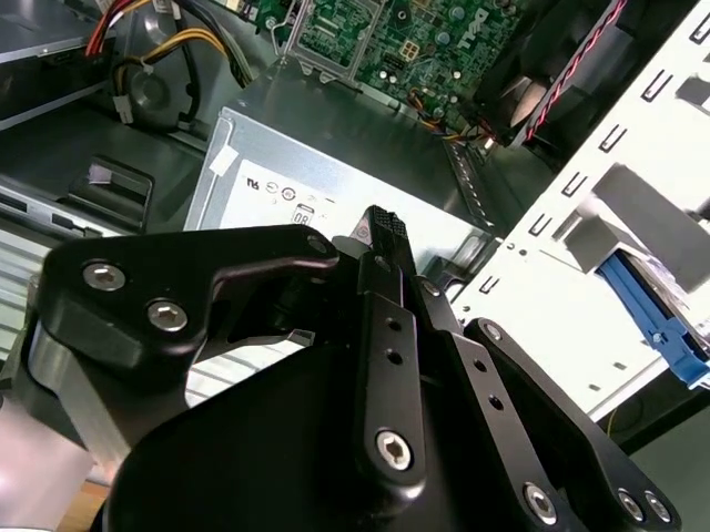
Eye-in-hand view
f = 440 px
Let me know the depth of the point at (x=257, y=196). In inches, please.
8.3

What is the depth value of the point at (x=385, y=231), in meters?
0.150

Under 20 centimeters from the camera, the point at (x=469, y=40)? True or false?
False.

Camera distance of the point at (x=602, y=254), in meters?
0.353

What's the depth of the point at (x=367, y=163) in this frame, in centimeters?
21.3

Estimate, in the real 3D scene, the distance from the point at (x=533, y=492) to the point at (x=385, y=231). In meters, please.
0.098

